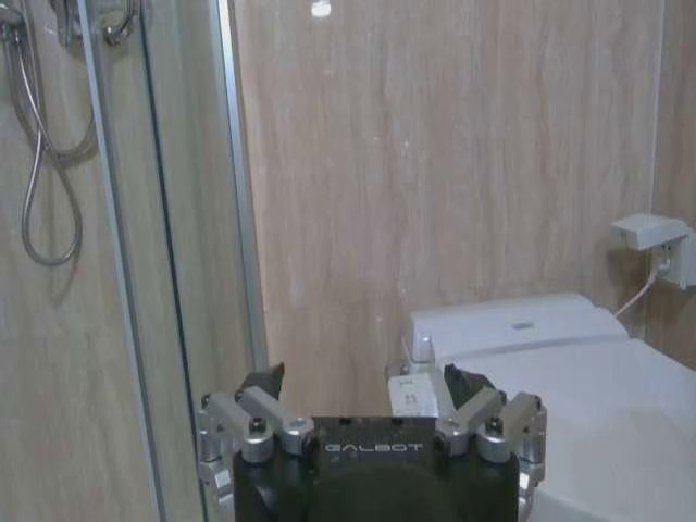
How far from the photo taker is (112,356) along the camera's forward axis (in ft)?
3.119

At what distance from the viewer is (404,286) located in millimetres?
947

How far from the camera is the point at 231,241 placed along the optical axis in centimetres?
88.4

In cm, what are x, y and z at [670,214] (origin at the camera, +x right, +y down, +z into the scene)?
(81.4, -10.2, 89.8)

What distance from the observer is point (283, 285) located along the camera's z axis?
0.945m

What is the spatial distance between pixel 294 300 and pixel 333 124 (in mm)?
361

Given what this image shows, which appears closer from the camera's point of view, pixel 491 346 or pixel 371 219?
pixel 491 346

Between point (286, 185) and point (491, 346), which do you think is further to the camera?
point (286, 185)

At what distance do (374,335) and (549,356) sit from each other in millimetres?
441

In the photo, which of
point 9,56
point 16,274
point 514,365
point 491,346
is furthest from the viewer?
point 16,274

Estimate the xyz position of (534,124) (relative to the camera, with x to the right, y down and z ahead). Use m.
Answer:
(0.470, -0.278, 0.908)

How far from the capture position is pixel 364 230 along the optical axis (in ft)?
3.051

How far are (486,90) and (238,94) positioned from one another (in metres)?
0.628

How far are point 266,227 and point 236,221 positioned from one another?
3.11 inches

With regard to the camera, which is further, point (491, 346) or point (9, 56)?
point (9, 56)

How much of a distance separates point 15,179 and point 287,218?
2.265 feet

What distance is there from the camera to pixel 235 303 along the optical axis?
89.0 centimetres

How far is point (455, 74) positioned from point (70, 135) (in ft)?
3.212

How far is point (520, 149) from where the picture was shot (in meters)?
0.914

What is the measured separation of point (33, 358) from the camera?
0.942m

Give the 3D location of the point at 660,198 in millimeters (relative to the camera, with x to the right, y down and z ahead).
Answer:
(807, -137, 918)

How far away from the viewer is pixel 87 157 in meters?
0.892

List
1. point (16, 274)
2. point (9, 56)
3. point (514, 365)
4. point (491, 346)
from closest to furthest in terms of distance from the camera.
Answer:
1. point (514, 365)
2. point (491, 346)
3. point (9, 56)
4. point (16, 274)
